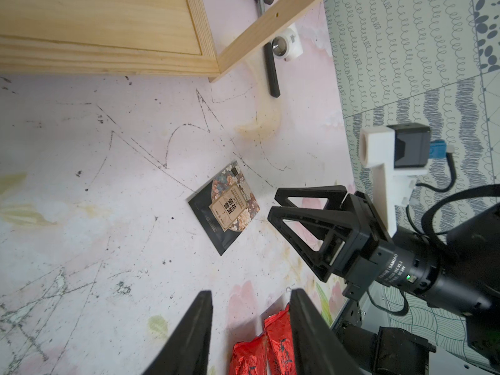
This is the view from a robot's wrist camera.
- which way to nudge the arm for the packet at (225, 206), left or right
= left
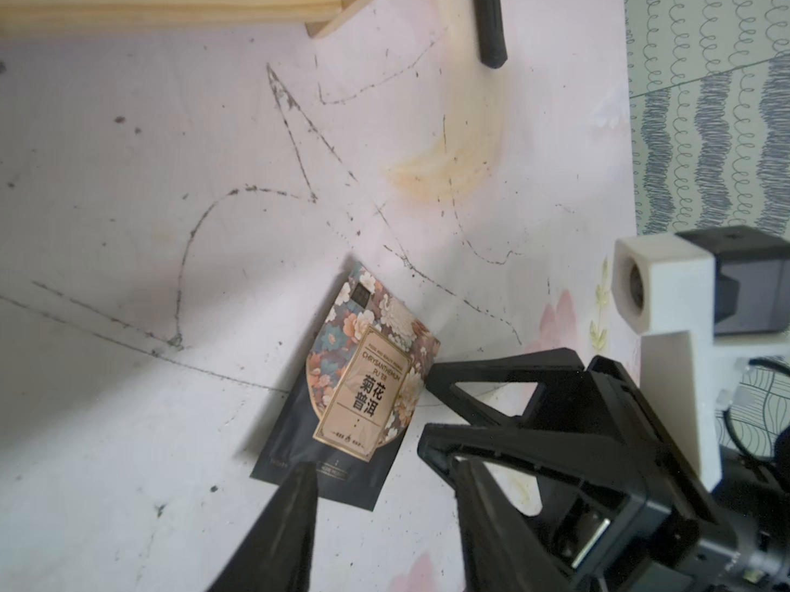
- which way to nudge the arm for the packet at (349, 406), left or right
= left
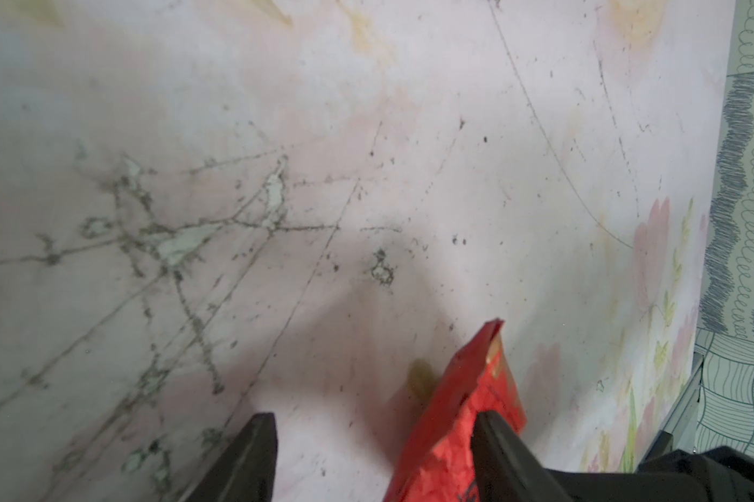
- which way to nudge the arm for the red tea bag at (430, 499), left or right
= right
